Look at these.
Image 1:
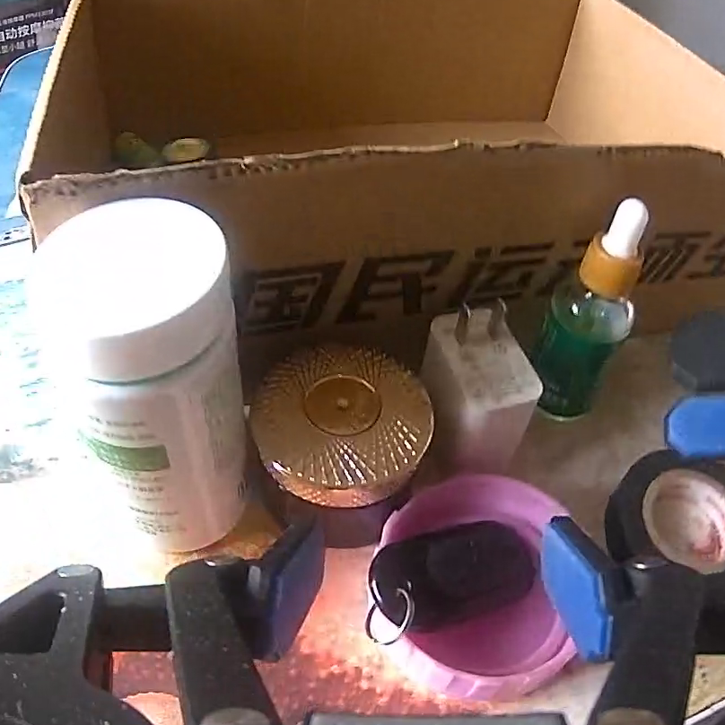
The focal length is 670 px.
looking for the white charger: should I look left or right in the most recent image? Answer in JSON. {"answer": "right"}
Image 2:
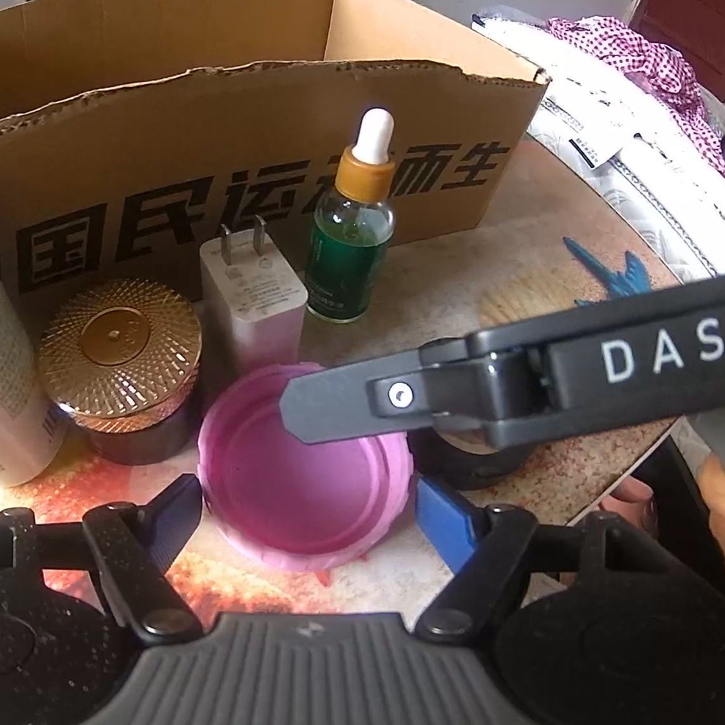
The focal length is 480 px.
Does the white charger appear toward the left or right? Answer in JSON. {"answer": "left"}
